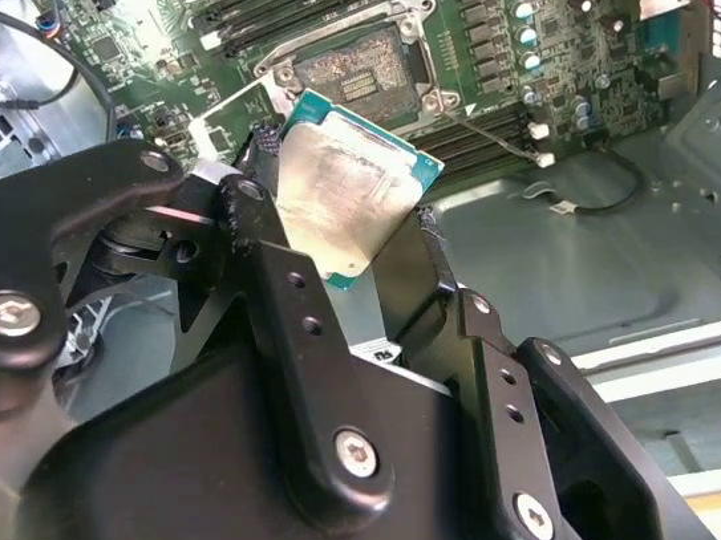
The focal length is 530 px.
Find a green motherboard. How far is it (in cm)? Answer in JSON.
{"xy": [430, 20], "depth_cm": 27.7}
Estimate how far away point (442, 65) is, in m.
0.291
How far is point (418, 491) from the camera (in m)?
0.069
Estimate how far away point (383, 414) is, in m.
0.079
